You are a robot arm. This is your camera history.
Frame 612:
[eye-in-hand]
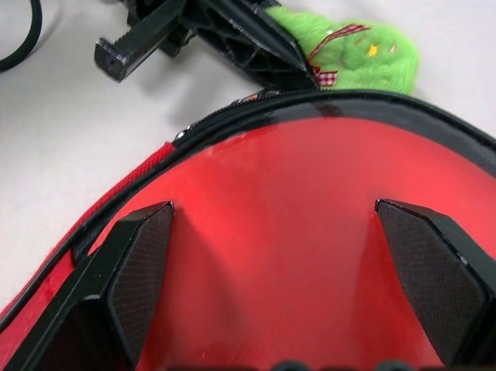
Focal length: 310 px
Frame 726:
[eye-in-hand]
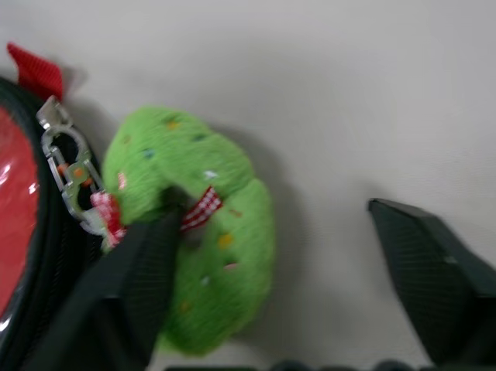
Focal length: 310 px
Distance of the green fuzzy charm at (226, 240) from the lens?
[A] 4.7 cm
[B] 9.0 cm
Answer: B
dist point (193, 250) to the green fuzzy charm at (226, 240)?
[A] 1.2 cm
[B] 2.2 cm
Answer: A
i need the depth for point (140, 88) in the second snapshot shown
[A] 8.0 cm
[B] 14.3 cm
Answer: B
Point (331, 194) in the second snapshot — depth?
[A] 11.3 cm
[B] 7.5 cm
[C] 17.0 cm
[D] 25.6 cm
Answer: A
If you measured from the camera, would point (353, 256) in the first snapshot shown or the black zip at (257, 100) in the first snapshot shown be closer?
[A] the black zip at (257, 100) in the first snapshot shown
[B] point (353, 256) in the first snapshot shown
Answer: B
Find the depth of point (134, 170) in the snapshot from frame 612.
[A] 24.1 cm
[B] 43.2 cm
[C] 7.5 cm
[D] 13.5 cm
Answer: D
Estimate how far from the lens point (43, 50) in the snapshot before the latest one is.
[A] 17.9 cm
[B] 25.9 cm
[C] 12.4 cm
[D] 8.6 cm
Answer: A
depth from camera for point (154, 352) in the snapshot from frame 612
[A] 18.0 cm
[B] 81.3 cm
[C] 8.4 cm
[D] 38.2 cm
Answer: C
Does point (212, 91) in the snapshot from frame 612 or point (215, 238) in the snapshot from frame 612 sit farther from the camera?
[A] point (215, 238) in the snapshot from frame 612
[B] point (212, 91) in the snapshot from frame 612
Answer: B
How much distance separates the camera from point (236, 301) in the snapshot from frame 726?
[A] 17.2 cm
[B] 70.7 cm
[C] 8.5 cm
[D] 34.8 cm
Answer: C
